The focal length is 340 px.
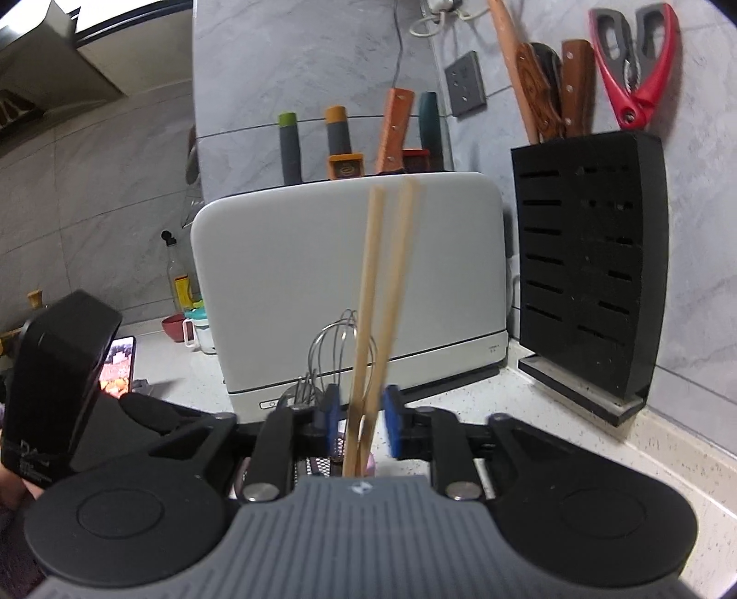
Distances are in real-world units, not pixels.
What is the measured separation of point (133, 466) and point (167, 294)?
39.34 inches

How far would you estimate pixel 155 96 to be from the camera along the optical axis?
2.402ft

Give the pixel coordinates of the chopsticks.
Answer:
[368, 300]

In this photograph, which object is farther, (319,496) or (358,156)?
(358,156)

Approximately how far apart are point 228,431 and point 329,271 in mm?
291

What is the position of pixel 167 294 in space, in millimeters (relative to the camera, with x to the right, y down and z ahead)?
(-575, -45, 900)

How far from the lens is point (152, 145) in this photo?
775 millimetres

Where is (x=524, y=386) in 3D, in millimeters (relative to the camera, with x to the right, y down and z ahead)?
(216, 102, 416)

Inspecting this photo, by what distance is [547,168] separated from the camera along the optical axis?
0.274 m

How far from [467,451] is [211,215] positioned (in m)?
0.328

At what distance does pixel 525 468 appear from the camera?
0.199ft

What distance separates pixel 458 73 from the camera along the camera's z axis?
1.364ft

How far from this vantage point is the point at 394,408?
10.8cm

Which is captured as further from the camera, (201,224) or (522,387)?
(522,387)

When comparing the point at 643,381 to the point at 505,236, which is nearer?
the point at 643,381

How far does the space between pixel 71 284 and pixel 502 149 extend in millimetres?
1184

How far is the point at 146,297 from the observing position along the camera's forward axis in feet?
2.908

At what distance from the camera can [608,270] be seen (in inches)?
9.15
